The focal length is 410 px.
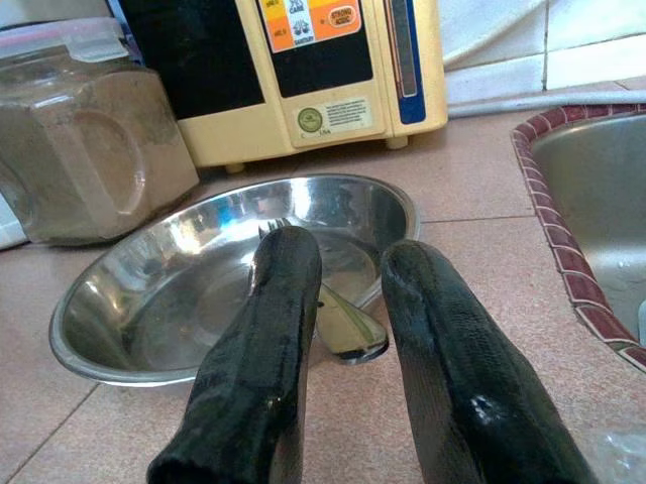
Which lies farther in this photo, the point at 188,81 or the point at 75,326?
the point at 188,81

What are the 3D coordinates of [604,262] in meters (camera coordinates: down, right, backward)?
(0.020, 0.250, -0.362)

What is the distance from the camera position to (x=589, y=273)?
0.174 m

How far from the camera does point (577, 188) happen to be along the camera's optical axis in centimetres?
34.6

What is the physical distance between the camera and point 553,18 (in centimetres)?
38.4

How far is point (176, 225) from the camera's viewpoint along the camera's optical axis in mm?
238

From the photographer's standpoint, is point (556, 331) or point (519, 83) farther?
point (519, 83)

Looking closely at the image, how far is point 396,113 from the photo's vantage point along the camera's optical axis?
305mm

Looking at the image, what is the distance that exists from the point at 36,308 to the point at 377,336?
226 millimetres

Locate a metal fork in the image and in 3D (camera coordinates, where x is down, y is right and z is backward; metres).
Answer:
(338, 321), at (0.025, 0.003, -0.126)

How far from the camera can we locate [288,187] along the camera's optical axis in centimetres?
24.5

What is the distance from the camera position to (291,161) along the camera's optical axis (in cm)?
37.4

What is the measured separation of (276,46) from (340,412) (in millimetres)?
262

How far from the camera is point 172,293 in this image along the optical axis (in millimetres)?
217

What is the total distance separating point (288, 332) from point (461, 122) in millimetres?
363

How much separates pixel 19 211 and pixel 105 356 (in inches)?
8.38

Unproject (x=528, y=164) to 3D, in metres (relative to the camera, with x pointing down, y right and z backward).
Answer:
(-0.051, 0.137, -0.273)

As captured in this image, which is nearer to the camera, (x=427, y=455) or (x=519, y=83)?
(x=427, y=455)
